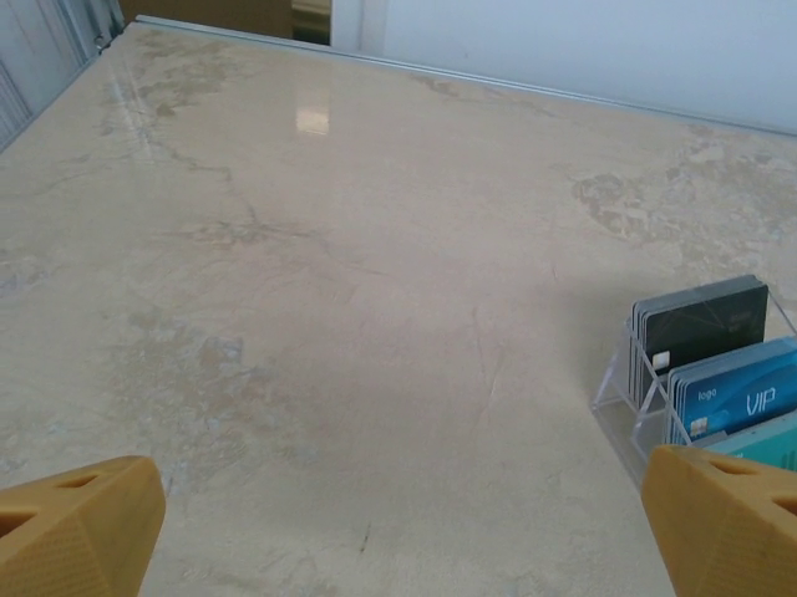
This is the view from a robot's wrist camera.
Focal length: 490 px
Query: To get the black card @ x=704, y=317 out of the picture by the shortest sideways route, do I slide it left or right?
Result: right
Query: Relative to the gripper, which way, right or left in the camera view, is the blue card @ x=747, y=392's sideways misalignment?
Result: right
